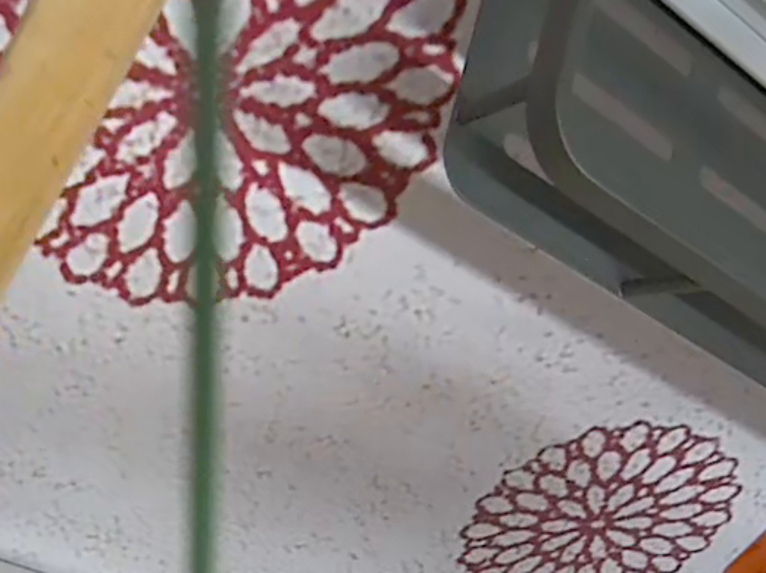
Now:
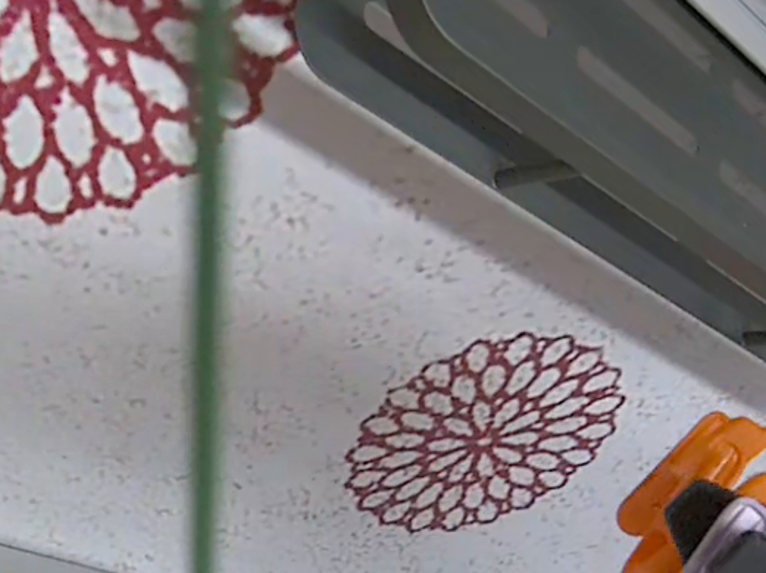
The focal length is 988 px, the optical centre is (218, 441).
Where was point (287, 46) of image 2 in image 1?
[424, 158]
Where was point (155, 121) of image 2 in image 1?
[298, 222]
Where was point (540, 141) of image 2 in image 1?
[664, 257]
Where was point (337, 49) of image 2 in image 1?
[479, 173]
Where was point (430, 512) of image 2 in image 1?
out of view
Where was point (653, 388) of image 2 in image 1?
out of view
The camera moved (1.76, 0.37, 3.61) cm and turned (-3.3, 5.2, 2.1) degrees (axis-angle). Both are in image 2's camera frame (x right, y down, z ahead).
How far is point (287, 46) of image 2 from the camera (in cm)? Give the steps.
Match in image 1: (424, 158)
Lens distortion: small, but non-square pixels can throw off triangulation
Depth ≈ 38.0 cm
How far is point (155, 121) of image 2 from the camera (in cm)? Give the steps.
Match in image 1: (298, 222)
Lens distortion: small, but non-square pixels can throw off triangulation
Depth ≈ 38.7 cm
